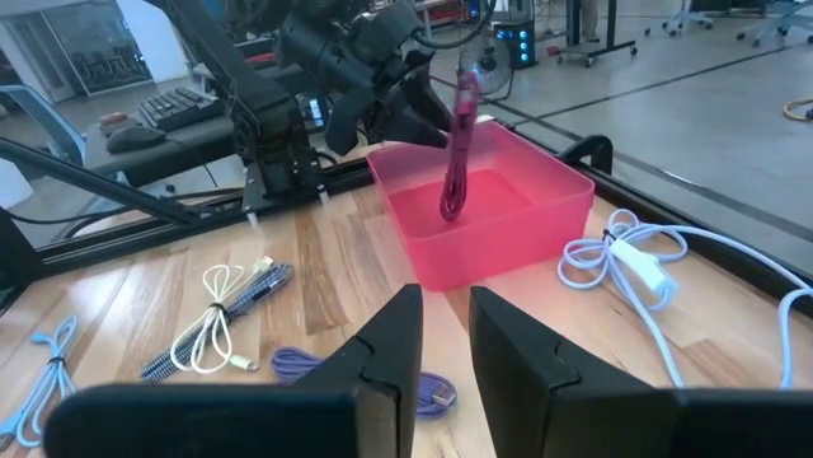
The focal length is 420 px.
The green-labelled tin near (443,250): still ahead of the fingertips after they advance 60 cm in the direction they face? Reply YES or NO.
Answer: not in this picture
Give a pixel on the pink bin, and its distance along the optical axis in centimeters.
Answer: (534,235), 37.7 cm
